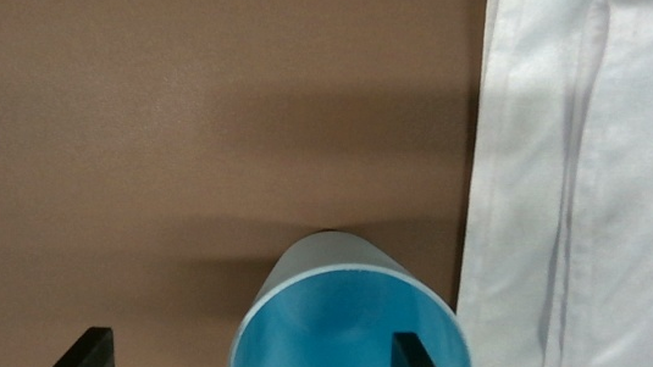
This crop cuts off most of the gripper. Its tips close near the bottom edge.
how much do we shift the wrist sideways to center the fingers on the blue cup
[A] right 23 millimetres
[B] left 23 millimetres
A
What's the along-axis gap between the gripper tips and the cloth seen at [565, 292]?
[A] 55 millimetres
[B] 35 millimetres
A
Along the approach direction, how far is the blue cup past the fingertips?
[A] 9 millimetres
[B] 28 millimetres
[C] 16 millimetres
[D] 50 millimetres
D
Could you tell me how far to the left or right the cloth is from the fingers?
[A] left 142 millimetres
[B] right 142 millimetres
B
